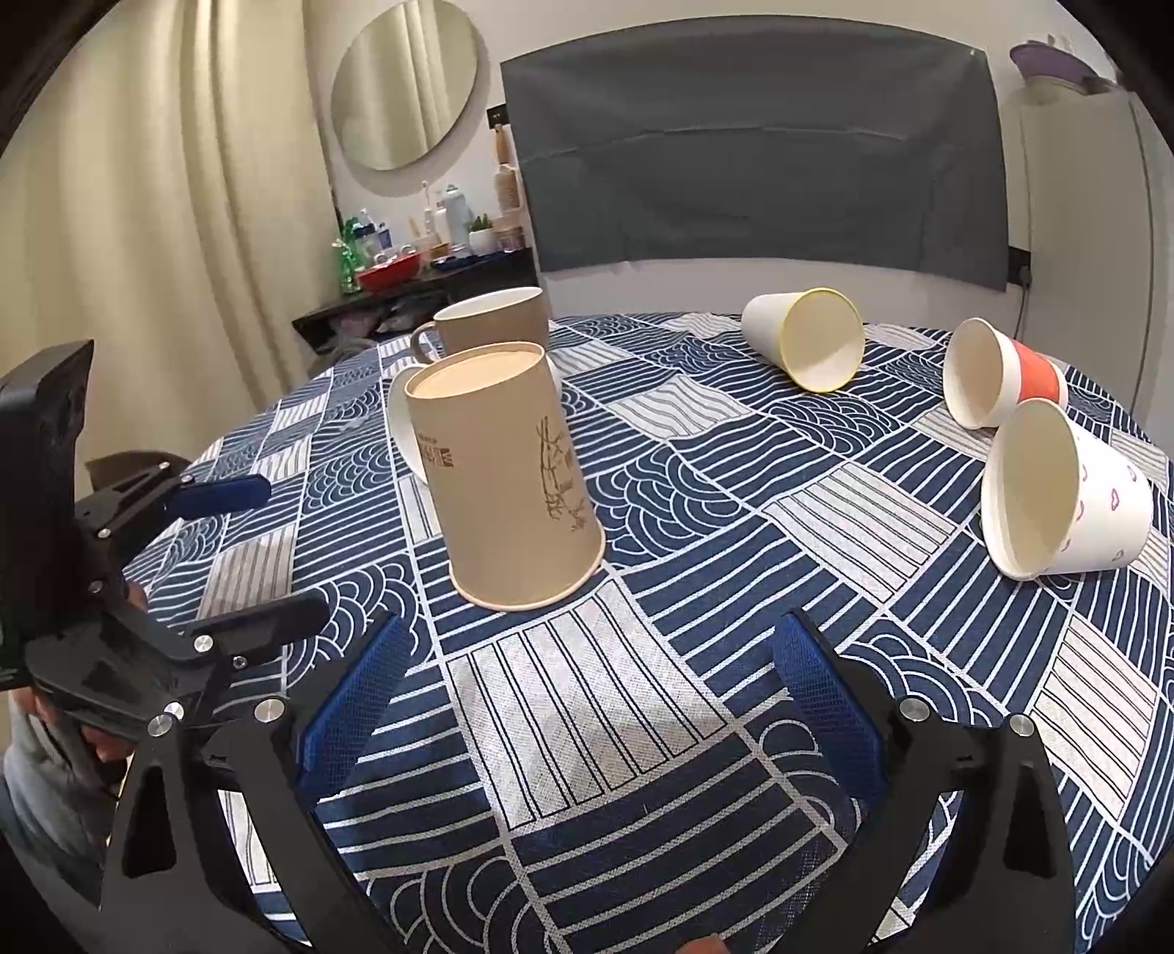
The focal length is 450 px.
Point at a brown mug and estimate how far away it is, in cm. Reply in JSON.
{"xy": [511, 312], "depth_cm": 33.7}
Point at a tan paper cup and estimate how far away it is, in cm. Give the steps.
Pixel: (523, 534)
Edge pixels: (433, 501), (575, 455)
Span in the image = sqrt((575 - 433)**2 + (501 - 455)**2) = 149 px
True span ~ 5.4 cm
Distance from the camera = focal length * true span / span in the image = 450 * 5.4 / 149 = 16.3 cm
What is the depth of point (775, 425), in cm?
25.5
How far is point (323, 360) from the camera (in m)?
1.142
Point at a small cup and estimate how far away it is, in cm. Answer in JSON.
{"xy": [808, 332], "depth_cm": 26.8}
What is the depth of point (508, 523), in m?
0.152
